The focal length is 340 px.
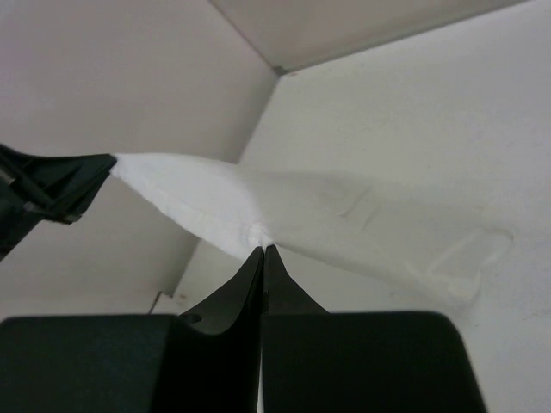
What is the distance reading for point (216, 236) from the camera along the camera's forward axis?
227 mm

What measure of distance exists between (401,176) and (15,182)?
0.508 meters

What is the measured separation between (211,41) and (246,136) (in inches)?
10.67

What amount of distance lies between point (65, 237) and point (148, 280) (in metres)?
0.225

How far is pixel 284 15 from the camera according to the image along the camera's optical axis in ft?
2.669

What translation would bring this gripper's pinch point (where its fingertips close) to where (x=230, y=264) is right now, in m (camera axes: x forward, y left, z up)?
(0.590, 0.097, -0.101)

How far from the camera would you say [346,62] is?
789 millimetres

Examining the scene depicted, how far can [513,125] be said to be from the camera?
454mm

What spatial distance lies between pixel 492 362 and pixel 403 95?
17.81 inches

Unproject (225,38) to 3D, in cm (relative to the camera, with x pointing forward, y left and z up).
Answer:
(93.2, 14.4, 47.5)

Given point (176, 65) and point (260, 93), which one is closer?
point (176, 65)

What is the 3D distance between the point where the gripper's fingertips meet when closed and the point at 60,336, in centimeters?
11.8

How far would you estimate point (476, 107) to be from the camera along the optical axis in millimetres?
504

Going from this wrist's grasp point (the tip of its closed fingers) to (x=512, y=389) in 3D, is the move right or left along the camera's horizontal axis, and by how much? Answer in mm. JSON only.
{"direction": "right", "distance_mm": 242}

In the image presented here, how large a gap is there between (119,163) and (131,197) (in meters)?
0.467

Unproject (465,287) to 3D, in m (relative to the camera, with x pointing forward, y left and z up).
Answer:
(0.406, -0.228, -0.095)

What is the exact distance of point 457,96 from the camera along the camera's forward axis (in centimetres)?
53.5

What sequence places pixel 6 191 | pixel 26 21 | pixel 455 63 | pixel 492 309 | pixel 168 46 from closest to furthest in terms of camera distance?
pixel 6 191
pixel 492 309
pixel 455 63
pixel 26 21
pixel 168 46

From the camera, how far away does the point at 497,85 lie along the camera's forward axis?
19.59 inches

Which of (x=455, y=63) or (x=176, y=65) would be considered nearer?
(x=455, y=63)

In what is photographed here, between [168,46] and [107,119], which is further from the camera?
[168,46]

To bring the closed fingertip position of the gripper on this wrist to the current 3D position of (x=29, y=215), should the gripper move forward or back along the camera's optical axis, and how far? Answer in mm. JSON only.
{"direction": "forward", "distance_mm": 202}

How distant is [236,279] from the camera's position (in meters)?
0.106

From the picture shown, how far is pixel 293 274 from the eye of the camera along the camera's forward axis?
1.973 feet

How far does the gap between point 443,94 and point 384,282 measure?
0.329 meters

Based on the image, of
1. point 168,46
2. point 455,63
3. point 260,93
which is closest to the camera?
point 455,63

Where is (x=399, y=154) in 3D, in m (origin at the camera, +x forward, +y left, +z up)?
(0.562, -0.203, 0.092)
